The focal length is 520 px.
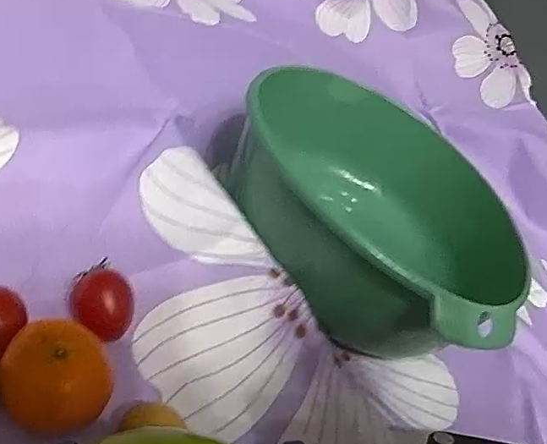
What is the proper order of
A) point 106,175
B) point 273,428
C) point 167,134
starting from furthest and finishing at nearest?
1. point 167,134
2. point 106,175
3. point 273,428

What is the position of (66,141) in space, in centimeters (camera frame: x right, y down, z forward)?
(-10.5, -4.5, 25.2)

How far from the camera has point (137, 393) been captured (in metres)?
0.200

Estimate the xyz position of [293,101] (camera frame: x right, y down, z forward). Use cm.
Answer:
(1.5, -8.2, 34.7)

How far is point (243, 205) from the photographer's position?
0.272 m

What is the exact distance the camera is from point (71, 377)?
157mm

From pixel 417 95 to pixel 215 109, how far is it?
18.75 inches

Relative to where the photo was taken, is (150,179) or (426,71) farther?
(426,71)

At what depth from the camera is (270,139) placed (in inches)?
9.59

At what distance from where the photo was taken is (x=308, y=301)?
255mm

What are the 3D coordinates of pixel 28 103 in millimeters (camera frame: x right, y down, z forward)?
(-147, -79, 291)

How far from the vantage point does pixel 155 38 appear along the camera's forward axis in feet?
1.418

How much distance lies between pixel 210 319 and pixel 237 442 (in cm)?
5.9

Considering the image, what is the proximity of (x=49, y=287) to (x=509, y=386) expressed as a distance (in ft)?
1.042

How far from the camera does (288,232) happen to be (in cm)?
24.7

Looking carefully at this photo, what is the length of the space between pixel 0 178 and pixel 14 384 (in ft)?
0.373

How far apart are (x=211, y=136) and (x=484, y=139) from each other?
518 mm

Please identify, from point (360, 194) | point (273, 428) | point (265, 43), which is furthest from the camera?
point (265, 43)

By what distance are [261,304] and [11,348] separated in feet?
0.383

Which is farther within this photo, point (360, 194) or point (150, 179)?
point (360, 194)

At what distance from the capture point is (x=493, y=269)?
1.077ft

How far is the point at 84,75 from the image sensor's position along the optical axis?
0.339 m

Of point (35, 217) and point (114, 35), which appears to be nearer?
point (35, 217)
